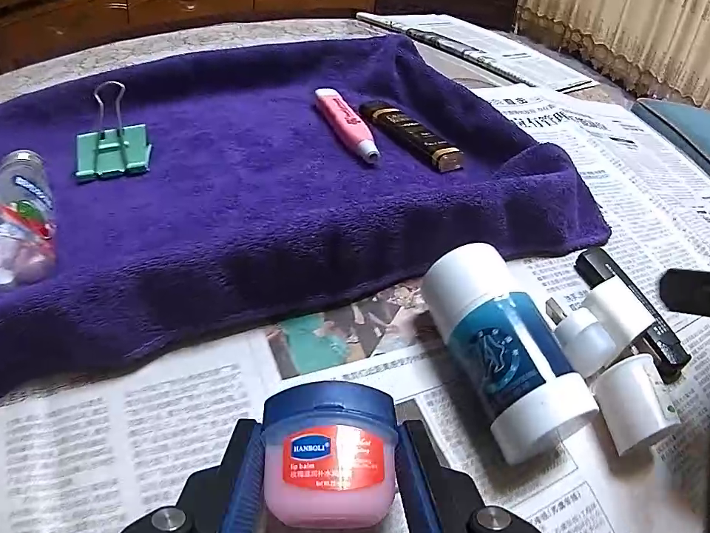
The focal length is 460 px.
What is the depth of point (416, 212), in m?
0.169
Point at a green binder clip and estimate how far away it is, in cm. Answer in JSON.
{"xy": [107, 152], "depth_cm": 21.5}
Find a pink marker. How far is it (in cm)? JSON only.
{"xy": [345, 122], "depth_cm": 24.9}
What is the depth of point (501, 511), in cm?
7.6
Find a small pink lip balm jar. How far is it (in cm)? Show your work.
Pixel: (329, 436)
Edge pixels: (329, 381), (329, 528)
Apparent size = 528 - 381 = 147 px
True size: about 3.7 cm
Depth = focal length * true size / apparent size = 460 * 3.7 / 147 = 11.6 cm
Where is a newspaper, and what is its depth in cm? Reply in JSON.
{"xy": [75, 456], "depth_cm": 12.9}
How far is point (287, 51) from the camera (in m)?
0.289
